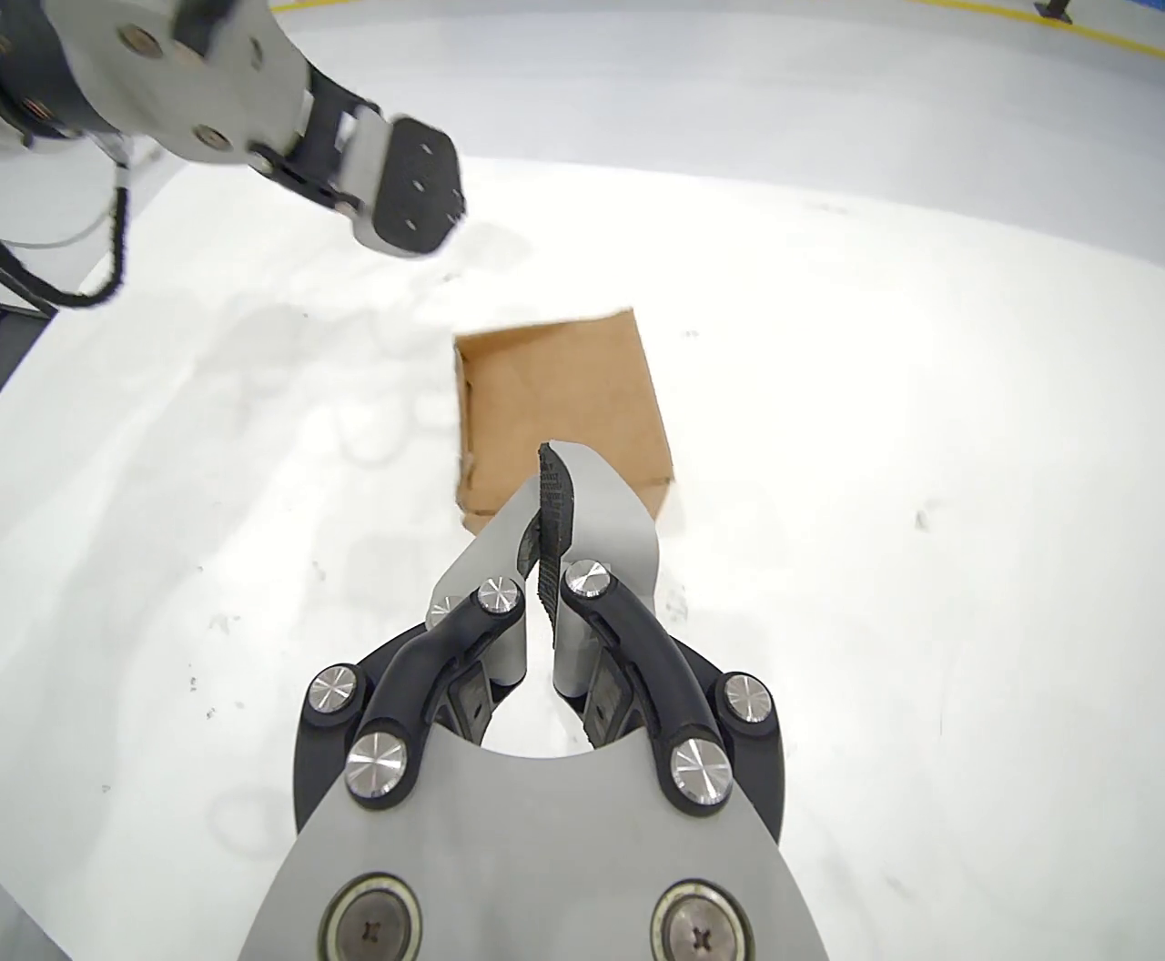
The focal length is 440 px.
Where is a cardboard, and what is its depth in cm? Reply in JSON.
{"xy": [576, 381], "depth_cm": 18.0}
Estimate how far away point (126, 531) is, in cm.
28.2
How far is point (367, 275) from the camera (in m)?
0.33
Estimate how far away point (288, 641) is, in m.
0.24
